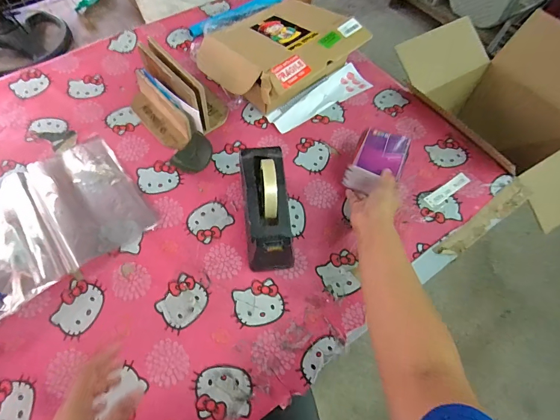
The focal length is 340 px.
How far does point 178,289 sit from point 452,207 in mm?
533

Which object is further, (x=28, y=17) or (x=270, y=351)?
(x=28, y=17)

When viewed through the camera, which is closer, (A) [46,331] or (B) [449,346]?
(B) [449,346]

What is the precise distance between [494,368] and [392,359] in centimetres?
103.3

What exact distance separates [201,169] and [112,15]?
1.178 meters

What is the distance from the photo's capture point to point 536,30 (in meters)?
0.835

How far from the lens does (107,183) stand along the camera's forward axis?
0.644 m

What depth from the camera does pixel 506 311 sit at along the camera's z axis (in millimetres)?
1305

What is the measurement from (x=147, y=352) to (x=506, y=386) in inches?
47.01

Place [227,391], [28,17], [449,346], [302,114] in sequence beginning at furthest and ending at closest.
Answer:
1. [28,17]
2. [302,114]
3. [227,391]
4. [449,346]

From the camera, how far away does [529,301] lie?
49.98 inches

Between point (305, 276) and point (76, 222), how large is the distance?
426 mm

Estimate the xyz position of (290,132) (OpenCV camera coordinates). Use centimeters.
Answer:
(2.2, -16.9, 73.8)

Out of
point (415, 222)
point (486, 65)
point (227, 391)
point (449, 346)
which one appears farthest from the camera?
point (486, 65)

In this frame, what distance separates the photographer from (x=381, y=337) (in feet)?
1.414

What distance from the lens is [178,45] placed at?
2.752 ft

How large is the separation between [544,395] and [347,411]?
2.180ft

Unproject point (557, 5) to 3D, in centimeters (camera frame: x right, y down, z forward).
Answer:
(132.4, -98.1, 167.2)

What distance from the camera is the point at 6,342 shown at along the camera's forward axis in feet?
1.648

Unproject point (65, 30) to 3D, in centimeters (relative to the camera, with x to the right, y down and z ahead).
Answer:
(-86.4, -71.9, 132.4)

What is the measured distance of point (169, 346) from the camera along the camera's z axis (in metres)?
0.520

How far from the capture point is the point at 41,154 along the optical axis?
0.665 meters
